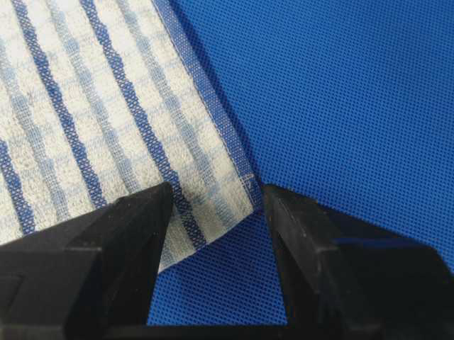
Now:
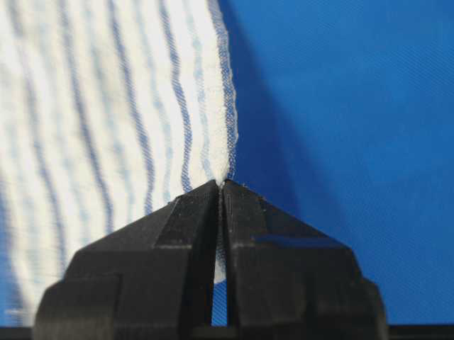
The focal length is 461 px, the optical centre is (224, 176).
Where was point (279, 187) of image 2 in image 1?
out of view
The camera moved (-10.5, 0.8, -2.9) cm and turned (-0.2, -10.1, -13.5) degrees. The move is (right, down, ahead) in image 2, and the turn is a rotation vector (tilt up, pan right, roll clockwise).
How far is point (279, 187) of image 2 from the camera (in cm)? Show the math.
In image 1: out of view, so can't triangulate
Depth ≈ 20.4 cm
